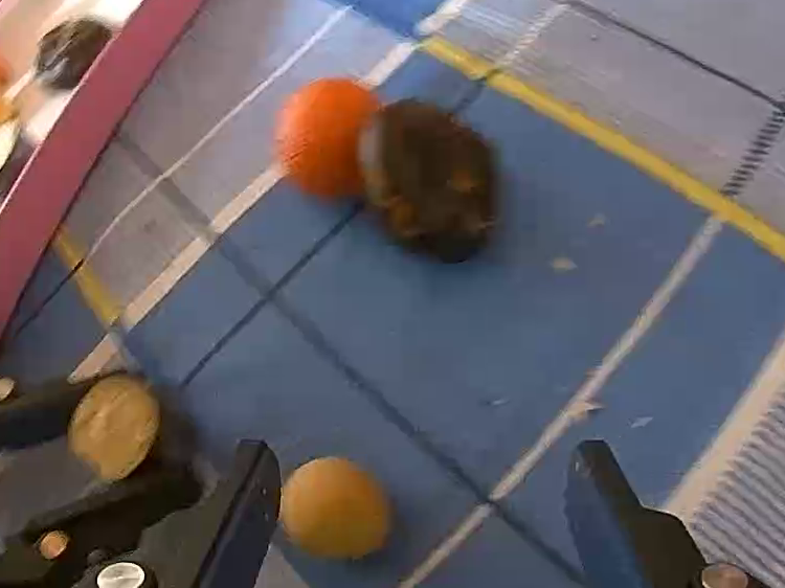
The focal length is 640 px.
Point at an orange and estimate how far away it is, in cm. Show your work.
Position in the image: (320, 123)
Endpoints: (311, 193), (336, 78)
Size in the image = √((336 − 311)² + (193 − 78)²) = 118 px
Actual size ≈ 3.7 cm
Distance = focal length × actual size ÷ size in the image = 640 × 3.7 ÷ 118 = 20.1 cm
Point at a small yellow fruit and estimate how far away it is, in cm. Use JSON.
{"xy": [338, 511], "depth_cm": 14.9}
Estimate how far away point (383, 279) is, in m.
0.197
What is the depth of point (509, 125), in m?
0.211
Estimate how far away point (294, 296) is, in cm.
20.1
